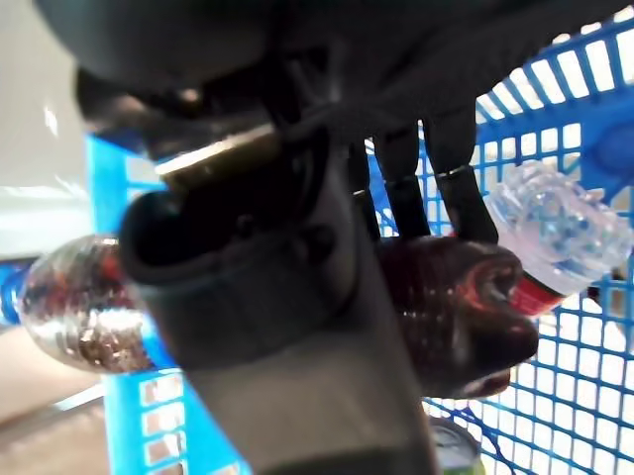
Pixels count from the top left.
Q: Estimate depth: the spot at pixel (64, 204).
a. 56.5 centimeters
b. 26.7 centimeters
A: a
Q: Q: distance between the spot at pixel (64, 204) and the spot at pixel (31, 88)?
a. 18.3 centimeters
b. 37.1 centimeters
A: a
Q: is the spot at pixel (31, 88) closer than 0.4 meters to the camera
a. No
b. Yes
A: a
